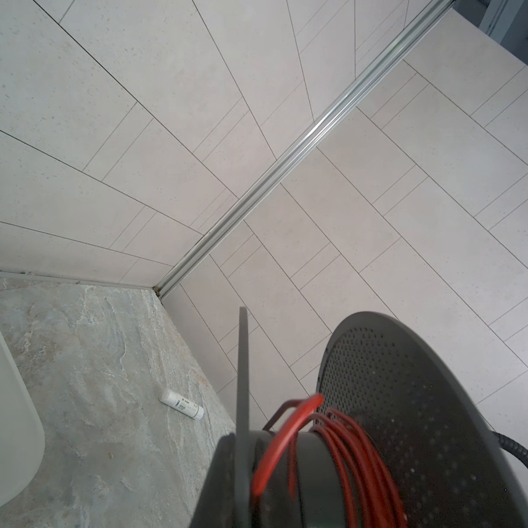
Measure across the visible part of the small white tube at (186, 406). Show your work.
Actual size ≈ 9.6 cm
Endpoints: (161, 393), (203, 415)
Size in pixels = √((203 − 161)² + (415 − 393)²) = 47 px
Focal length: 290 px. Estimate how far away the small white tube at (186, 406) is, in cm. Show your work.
Distance = focal length × actual size / size in pixels = 290 × 9.6 / 47 = 59.2 cm
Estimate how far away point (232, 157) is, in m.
0.638
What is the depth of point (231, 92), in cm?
50.9
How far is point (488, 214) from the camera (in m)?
0.622
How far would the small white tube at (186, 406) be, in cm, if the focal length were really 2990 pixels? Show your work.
Distance = focal length × actual size / size in pixels = 2990 × 9.6 / 47 = 610.7 cm
